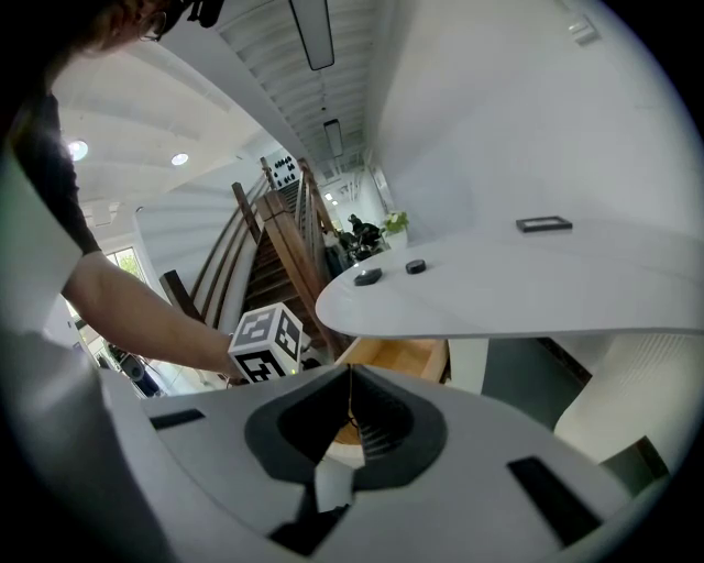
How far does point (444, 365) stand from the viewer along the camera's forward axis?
1.137ft

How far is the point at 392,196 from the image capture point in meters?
2.669

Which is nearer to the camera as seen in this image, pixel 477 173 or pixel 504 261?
pixel 504 261

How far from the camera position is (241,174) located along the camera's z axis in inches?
116.85

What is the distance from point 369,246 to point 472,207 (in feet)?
10.081

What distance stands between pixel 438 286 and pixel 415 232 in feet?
7.485

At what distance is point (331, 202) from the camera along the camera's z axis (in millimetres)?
4865

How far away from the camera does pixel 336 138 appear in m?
2.004

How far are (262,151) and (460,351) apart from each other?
23.321ft

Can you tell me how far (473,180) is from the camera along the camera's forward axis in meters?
0.828

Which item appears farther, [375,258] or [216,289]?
[216,289]

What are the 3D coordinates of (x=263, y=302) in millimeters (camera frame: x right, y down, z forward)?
(-1174, 243, 1952)

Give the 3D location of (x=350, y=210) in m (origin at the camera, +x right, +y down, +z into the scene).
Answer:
(-0.155, -2.223, 4.767)

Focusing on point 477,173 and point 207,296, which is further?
point 207,296

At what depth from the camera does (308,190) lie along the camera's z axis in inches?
86.50

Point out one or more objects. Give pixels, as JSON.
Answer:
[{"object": "ring", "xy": [415, 267]}]

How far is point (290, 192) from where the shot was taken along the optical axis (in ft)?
12.629

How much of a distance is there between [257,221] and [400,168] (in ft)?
9.190
